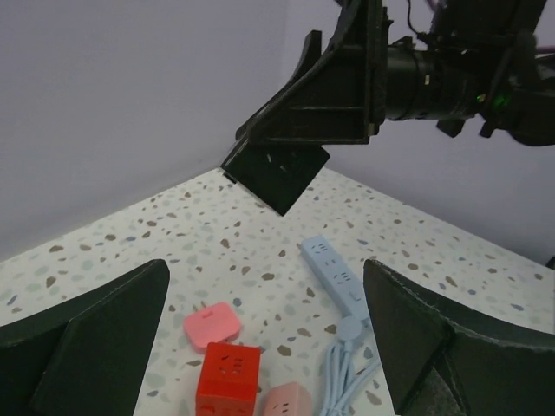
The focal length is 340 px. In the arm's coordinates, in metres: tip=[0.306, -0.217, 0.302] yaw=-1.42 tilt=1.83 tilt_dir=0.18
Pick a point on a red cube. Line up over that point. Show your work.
Red cube: pixel (228, 383)
Going straight down, the gripper lands: below the image
Offset right in the image ≈ -0.017 m
Offset up in the image ≈ 0.074 m
Image right, in the arm's axes = (cos(yaw), sin(yaw)) = (cos(-1.42), sin(-1.42)) = (0.150, -0.989)
Image up, in the arm's axes = (-sin(yaw), cos(yaw)) = (0.989, 0.150)
Move = offset right × image right + offset up × image up = -0.017 × (0.150, -0.989) + 0.074 × (0.989, 0.150) = (0.071, 0.028) m
Goal = tip + move = (0.306, -0.217) + (0.071, 0.028) = (0.377, -0.189) m
Length of the move = √(0.071² + 0.028²) = 0.076 m
Lined up before the move (within 0.02 m)? 0.076 ≥ 0.02, so no
